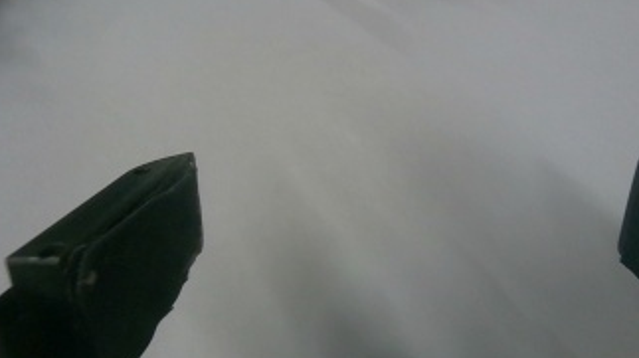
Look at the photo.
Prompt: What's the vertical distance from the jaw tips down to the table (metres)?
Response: 0.039

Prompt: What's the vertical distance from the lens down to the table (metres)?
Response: 0.134

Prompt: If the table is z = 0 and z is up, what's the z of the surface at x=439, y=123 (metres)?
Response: 0.000

